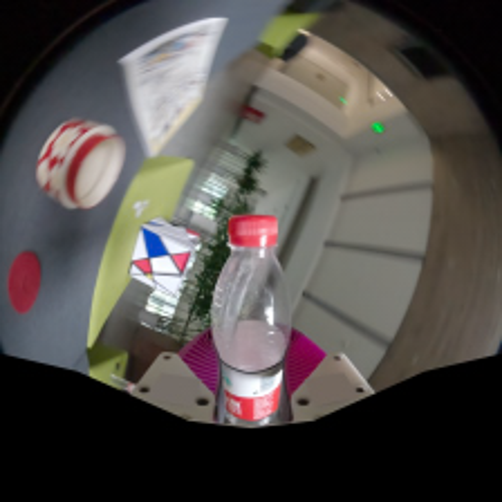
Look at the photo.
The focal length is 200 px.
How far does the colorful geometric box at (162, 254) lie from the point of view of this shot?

25.0 inches

